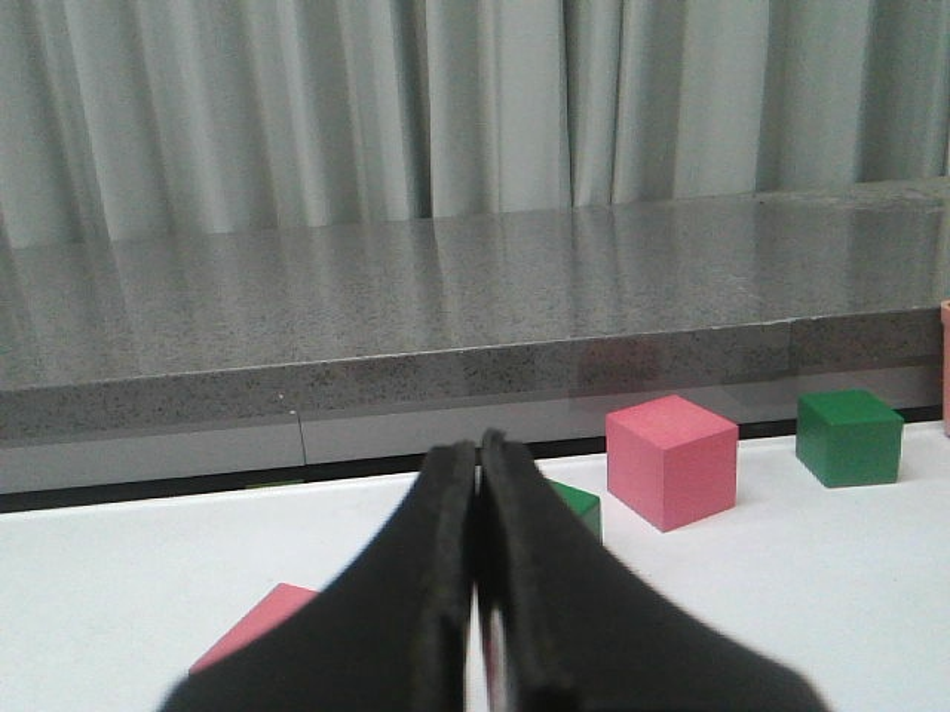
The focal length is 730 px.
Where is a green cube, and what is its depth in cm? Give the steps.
Location: (849, 436)
Edges: (850, 390), (850, 485)
Size in pixels = 485 - 390 = 95 px
Actual size ≈ 6.6 cm
Distance from the camera = focal length * actual size / size in pixels = 730 * 6.6 / 95 = 50.7 cm
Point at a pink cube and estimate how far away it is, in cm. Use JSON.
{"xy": [671, 462], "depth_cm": 45.0}
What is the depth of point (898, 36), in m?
1.138
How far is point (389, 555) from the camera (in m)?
0.083
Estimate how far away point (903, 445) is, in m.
0.546
